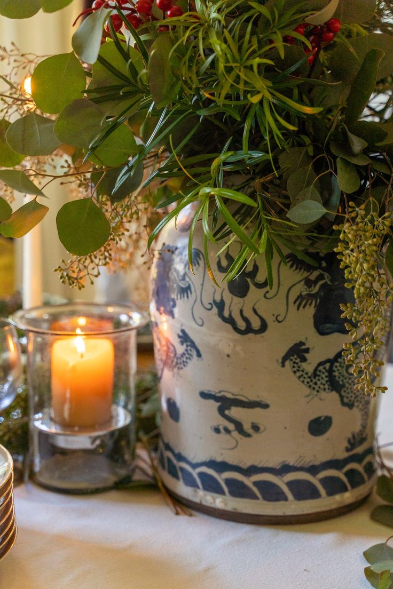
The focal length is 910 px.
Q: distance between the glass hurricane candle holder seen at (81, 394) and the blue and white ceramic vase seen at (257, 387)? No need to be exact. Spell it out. Twenty-one centimetres
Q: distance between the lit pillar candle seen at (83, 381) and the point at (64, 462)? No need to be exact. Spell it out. Ten centimetres
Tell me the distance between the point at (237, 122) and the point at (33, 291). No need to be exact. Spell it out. Forty-five centimetres
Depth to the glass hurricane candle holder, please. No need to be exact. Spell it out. One hundred three centimetres
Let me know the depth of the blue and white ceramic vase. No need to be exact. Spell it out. Ninety-four centimetres
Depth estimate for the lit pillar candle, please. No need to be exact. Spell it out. One hundred three centimetres
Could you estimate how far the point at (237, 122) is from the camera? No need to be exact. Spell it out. Eighty-nine centimetres
